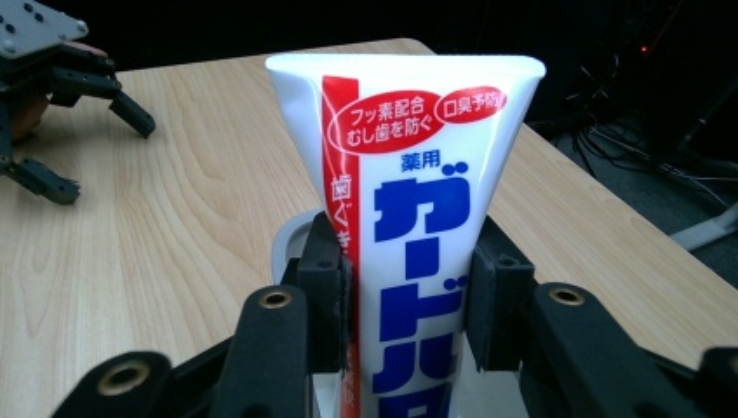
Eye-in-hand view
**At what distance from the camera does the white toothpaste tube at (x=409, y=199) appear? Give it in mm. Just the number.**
76

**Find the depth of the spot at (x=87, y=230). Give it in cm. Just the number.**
28.1

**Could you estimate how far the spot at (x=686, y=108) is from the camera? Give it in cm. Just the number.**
153.2

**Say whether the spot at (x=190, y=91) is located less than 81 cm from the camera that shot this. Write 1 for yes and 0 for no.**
1

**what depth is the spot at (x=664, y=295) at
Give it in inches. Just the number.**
11.8

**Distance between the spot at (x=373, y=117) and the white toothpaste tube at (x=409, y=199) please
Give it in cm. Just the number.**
1.8

